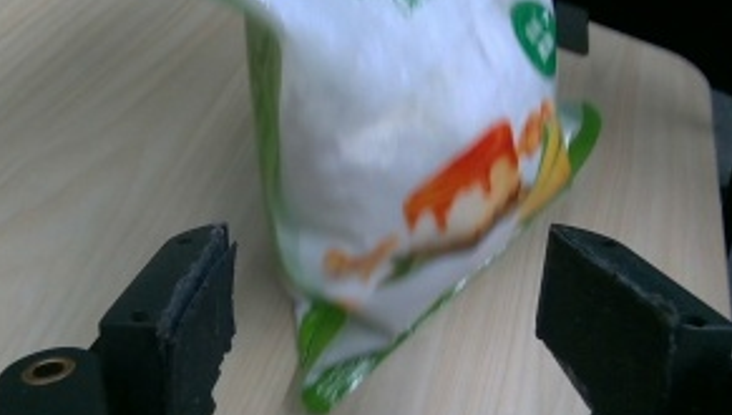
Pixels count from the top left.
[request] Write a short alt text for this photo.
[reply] Gripper jaws around a food packet
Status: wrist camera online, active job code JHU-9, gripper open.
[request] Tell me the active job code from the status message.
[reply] JHU-9
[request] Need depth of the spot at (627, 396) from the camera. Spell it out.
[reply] Eight centimetres.
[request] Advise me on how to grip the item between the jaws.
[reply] Close the jaws gently on its sides, since the packaging looks soft and could tear or burst if squeezed hard.
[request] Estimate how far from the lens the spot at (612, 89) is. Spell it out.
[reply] Twenty-nine centimetres.
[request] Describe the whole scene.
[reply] A white and green plastic packet with orange and yellow food pictures is on or just above a pale wood-grain surface. Two black gripper jaws are visible at the lower left and right, on either side of the packet. The image is somewhat blurry, and the area beyond the surface at the upper right is dark.
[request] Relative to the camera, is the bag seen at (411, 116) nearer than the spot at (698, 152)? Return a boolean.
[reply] True
